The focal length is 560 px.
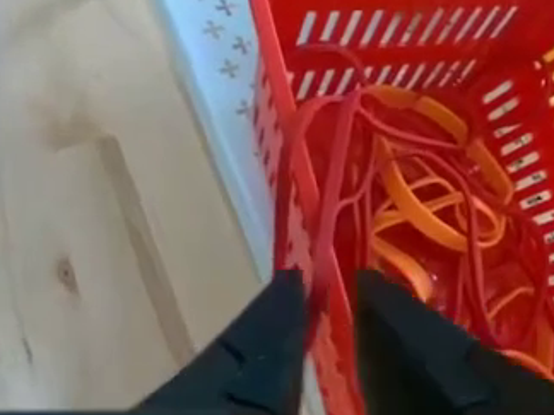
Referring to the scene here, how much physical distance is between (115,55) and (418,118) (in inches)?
8.31

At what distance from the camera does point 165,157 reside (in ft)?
1.051

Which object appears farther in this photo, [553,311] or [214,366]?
[553,311]

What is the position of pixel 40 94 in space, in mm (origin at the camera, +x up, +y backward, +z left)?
(63, -311, 132)

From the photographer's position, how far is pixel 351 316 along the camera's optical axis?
11.5 centimetres

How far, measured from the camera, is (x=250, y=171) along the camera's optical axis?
0.182 meters

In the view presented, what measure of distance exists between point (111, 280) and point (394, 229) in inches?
6.82

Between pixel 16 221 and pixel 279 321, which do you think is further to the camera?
pixel 16 221

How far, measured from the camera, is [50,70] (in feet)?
1.039

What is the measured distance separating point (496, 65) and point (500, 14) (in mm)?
22

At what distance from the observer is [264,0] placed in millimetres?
133

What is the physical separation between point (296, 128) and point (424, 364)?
7.2cm

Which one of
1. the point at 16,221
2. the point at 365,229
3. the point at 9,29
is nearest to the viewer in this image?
the point at 365,229

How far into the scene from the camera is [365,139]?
172mm

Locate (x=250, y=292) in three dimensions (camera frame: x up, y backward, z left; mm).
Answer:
(-47, -311, 15)

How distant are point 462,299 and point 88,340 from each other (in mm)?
191

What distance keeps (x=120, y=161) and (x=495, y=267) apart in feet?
0.689

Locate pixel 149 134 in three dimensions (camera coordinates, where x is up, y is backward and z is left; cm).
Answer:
(4.2, -32.2, 7.3)

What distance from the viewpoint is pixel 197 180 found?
0.322 metres

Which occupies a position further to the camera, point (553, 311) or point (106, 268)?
point (106, 268)

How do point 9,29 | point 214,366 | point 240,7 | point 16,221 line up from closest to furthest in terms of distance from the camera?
point 214,366 → point 240,7 → point 16,221 → point 9,29

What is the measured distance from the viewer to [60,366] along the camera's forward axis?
0.274 meters

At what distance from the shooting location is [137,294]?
29.4cm
